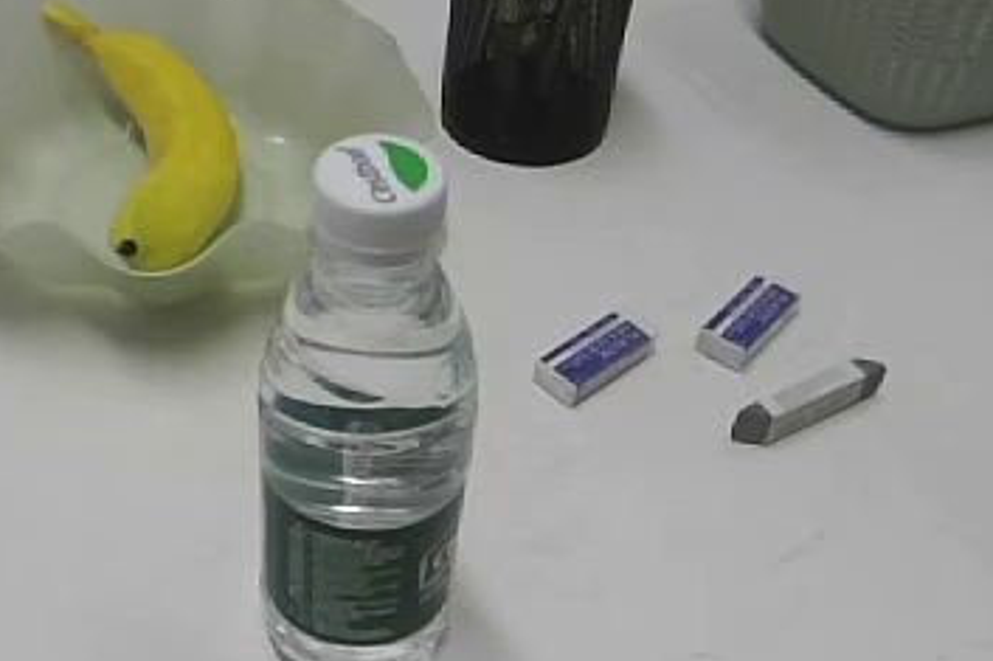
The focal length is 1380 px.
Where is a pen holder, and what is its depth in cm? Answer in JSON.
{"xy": [538, 12], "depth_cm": 56.4}
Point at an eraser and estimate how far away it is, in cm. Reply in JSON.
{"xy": [594, 355], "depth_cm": 51.3}
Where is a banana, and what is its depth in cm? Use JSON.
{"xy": [184, 201], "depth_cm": 50.9}
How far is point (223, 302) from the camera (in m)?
0.541
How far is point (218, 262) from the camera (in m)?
0.497
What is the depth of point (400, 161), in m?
0.317
